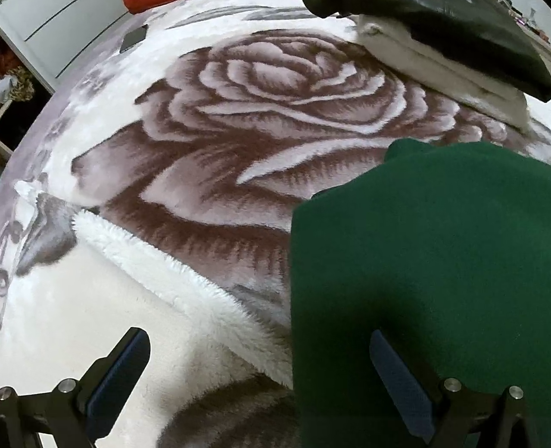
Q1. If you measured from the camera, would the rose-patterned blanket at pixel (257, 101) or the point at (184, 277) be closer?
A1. That would be the point at (184, 277).

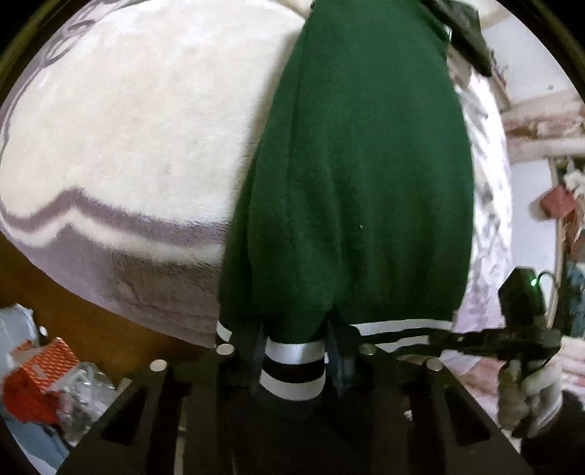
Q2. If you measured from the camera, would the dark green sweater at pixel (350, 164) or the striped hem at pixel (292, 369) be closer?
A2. That would be the striped hem.

